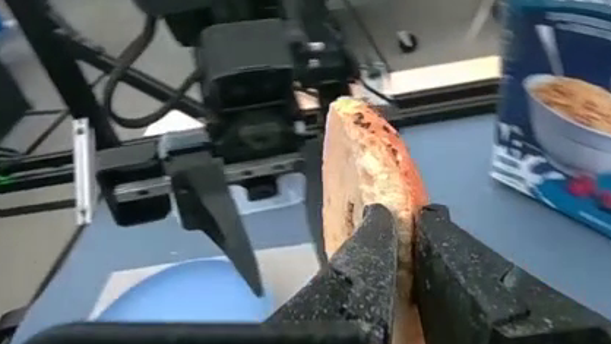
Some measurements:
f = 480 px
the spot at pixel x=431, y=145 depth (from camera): 0.636m
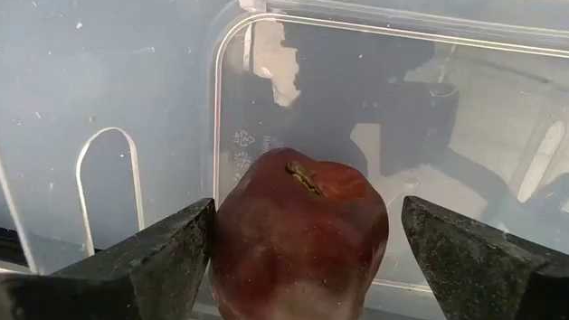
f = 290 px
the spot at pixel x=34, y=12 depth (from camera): 0.114m
